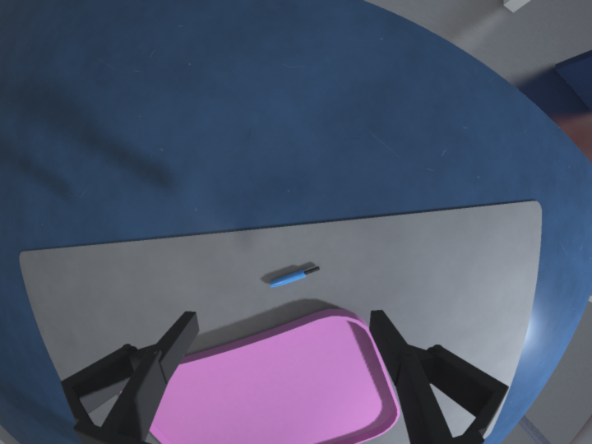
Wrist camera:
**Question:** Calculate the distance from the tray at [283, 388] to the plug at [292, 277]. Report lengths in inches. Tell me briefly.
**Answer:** Approximately 5.2 inches.

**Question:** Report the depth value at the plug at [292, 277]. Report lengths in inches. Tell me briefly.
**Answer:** Its depth is about 9.3 inches.

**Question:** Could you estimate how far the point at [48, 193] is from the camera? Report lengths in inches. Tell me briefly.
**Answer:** Somewhere near 9.0 inches.

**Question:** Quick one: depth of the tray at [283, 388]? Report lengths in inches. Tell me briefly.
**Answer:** The depth is 10.0 inches.

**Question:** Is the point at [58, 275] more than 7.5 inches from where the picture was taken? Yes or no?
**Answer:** yes

